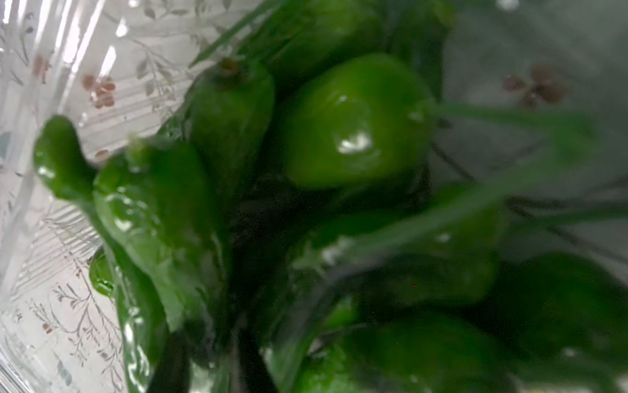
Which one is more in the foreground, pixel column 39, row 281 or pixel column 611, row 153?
pixel column 611, row 153
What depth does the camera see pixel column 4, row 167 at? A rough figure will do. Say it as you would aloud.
seventeen centimetres
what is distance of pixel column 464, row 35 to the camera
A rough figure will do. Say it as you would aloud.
nine centimetres
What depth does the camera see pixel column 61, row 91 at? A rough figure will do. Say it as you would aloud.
fourteen centimetres
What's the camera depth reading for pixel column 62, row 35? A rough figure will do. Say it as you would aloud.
twelve centimetres
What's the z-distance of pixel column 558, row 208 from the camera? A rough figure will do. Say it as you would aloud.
ten centimetres
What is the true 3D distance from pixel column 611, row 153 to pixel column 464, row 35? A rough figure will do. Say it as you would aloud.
four centimetres
